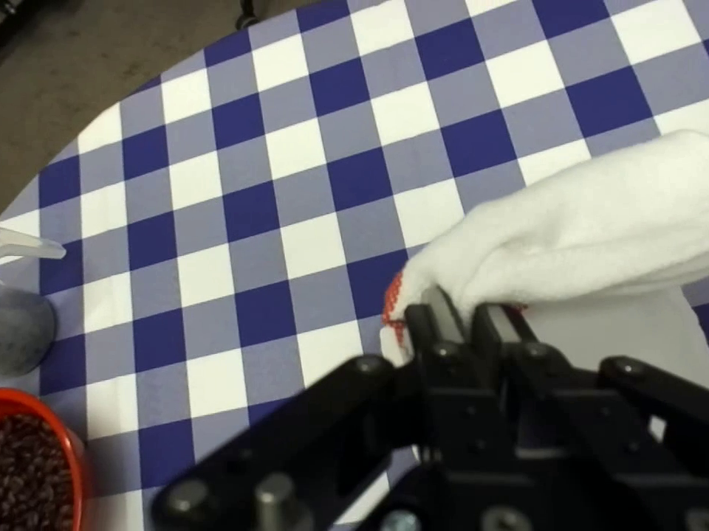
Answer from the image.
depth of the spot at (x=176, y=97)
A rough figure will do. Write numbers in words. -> Nineteen inches
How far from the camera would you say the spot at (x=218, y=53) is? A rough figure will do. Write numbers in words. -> Nineteen inches
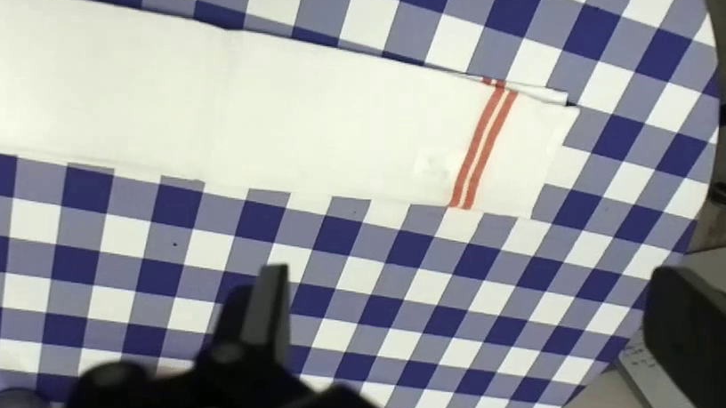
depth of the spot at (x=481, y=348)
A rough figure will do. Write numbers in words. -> Thirty-two inches
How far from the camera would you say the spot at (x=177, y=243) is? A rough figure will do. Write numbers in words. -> Twenty-five inches
